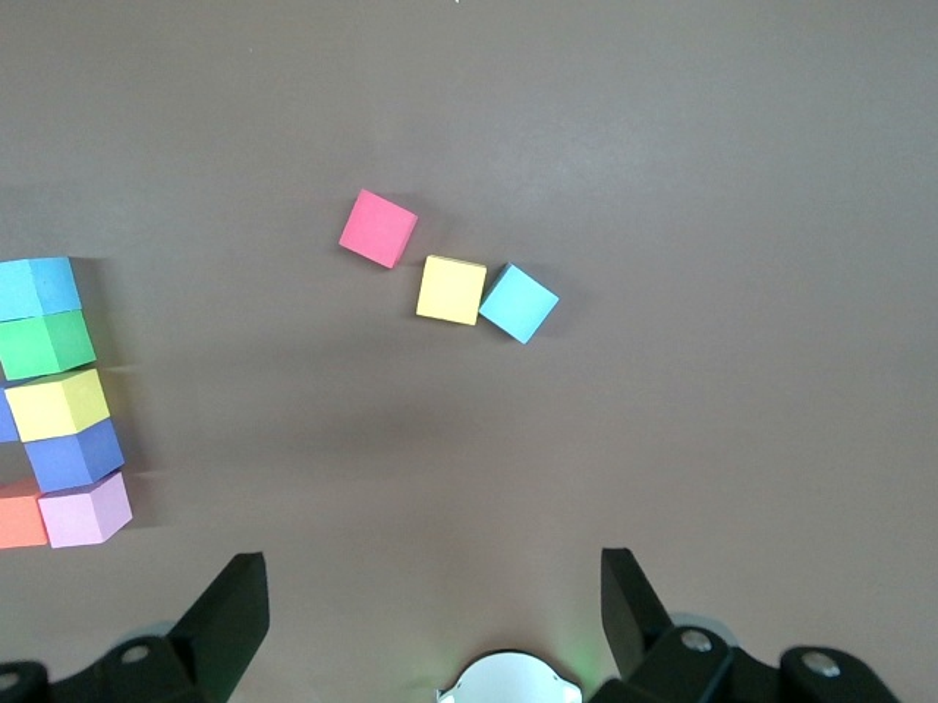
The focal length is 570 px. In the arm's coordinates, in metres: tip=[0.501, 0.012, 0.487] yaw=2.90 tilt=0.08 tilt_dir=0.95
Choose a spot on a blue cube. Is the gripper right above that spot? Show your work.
Blue cube: pixel (519, 303)
Where the gripper would land: (472, 323)
Gap right in the picture ≈ 0.051 m
Gap up in the picture ≈ 0.029 m
Picture right, in the arm's axes = (cos(yaw), sin(yaw)) = (cos(2.90), sin(2.90)) = (-0.971, 0.239)
Picture up, in the arm's axes = (-sin(yaw), cos(yaw)) = (-0.239, -0.971)
Move = gap right × picture right + gap up × picture up = 0.051 × (-0.971, 0.239) + 0.029 × (-0.239, -0.971) = (-0.056, -0.016) m
Goal = tip + move = (0.501, 0.012) + (-0.056, -0.016) = (0.445, -0.004) m
Distance to move = √((-0.056)² + (-0.016)²) = 0.058 m
Lined up (within 0.02 m)? 0.058 ≥ 0.02, so no
